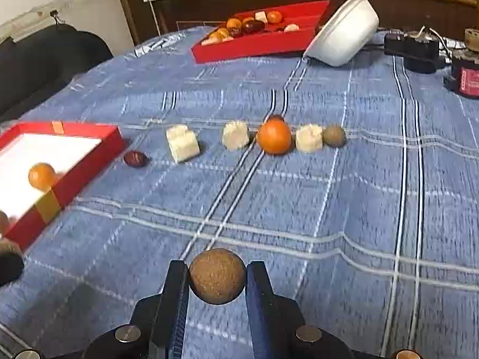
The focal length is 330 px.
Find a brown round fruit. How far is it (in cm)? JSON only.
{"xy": [218, 275], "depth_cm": 11.1}
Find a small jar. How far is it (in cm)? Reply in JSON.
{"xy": [472, 71], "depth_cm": 30.4}
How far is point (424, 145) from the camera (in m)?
0.273
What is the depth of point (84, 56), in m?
1.312
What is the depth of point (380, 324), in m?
0.164
